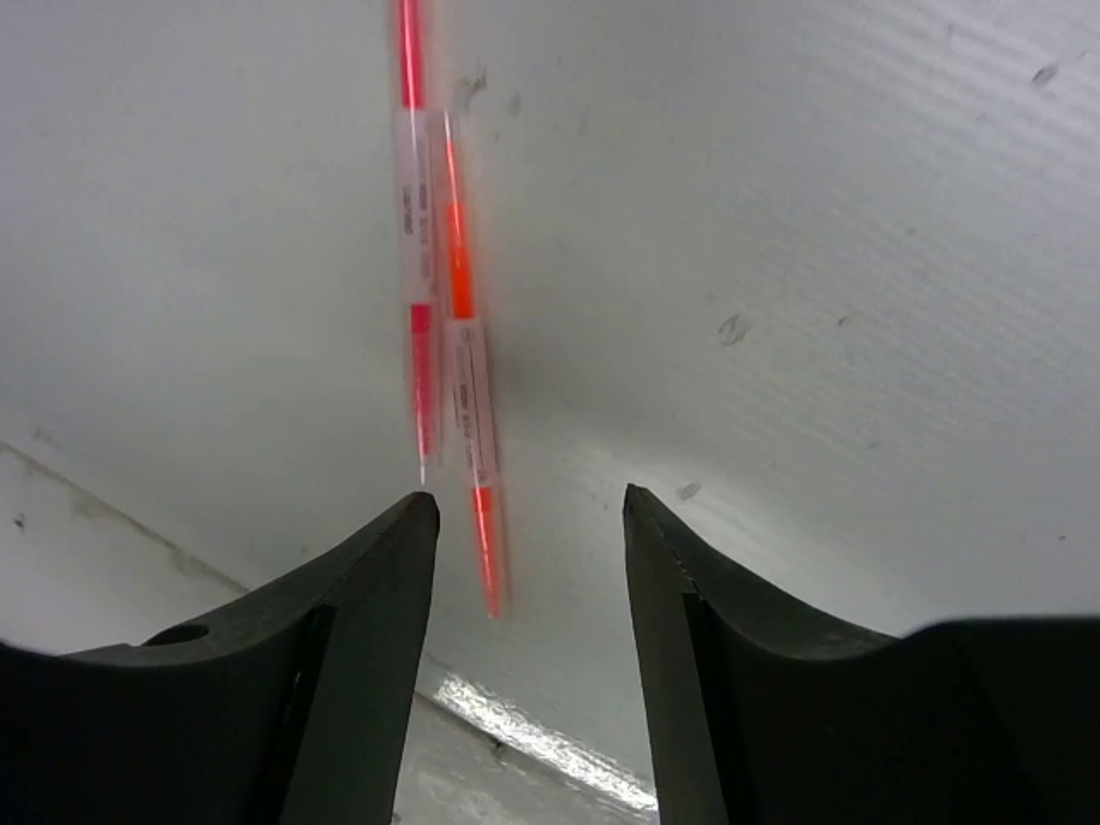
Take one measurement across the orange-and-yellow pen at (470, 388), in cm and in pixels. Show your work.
True size ≈ 14.7 cm
Endpoints: (443, 114), (493, 617)
Size in the image = √((493 − 443)² + (617 − 114)²) = 505 px
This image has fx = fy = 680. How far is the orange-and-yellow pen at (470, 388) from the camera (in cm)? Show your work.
Depth = focal length × true size ÷ size in the image = 680 × 14.7 ÷ 505 = 19.8 cm
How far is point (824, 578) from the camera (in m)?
0.19
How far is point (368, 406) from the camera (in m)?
0.20
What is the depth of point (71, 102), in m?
0.19
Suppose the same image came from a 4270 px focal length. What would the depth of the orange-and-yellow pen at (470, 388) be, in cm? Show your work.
Depth = focal length × true size ÷ size in the image = 4270 × 14.7 ÷ 505 = 124.3 cm
